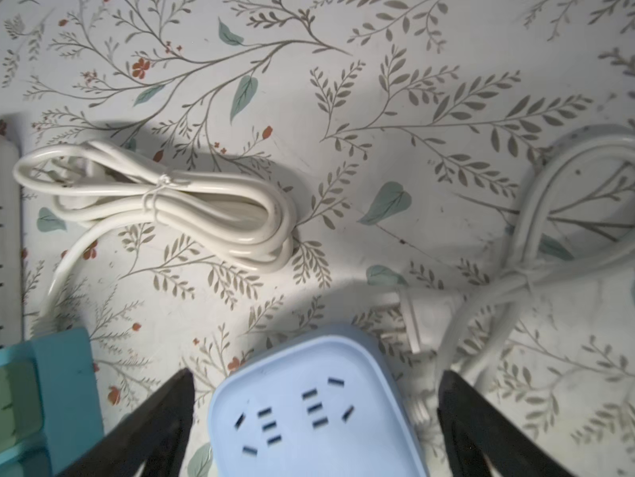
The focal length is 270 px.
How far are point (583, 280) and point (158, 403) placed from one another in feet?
0.615

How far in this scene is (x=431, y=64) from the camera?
15.5 cm

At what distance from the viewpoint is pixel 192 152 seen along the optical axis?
18.7 centimetres

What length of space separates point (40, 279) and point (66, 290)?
0.028m

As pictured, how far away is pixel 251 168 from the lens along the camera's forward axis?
0.580 feet

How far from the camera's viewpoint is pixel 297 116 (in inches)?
6.75

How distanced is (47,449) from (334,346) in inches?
7.30

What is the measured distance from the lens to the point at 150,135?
0.195m

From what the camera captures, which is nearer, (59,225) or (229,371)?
(229,371)

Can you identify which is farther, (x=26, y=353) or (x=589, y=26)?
(x=26, y=353)

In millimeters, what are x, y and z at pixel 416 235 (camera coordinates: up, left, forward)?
(2, -56, 152)

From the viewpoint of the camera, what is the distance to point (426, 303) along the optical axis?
0.149 metres

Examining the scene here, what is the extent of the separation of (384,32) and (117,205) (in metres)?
0.192

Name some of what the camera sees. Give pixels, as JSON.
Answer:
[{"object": "white cable", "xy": [164, 198]}]

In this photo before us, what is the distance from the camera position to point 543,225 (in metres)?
0.139

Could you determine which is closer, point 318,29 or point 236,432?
point 236,432

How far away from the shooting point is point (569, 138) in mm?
138

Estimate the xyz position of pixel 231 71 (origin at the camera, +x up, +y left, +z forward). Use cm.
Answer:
(10.9, 6.0, 18.3)
